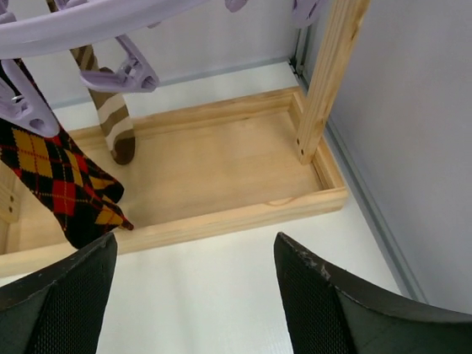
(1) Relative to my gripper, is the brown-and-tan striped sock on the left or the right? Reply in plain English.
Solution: The answer is left.
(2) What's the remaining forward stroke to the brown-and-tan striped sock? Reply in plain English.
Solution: Close to 36.3cm.
